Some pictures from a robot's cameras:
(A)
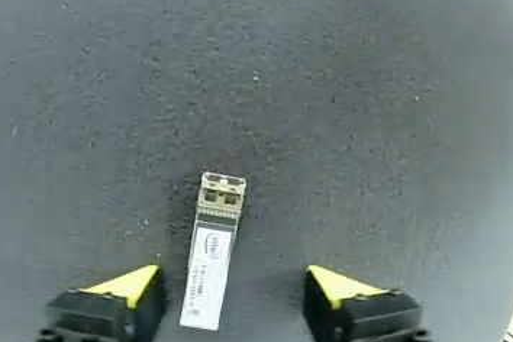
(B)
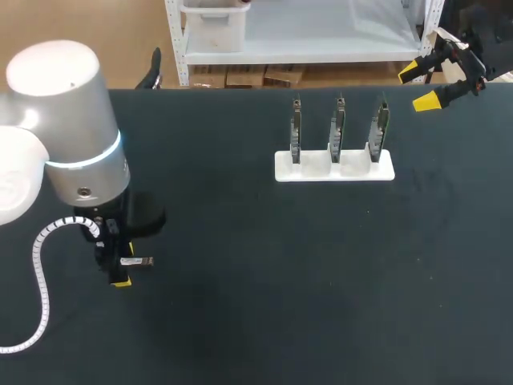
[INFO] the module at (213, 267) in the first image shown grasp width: 13 mm
